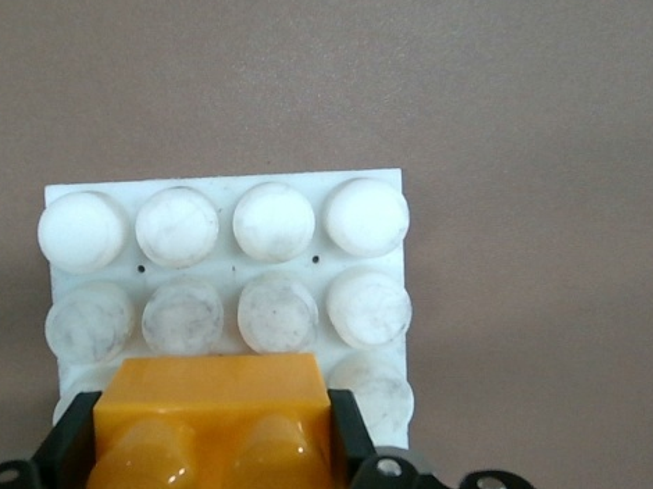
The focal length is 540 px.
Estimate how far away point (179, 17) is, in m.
0.19
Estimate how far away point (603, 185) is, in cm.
20.2
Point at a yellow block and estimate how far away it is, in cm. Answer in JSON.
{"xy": [200, 434], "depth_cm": 13.7}
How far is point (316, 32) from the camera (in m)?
0.19
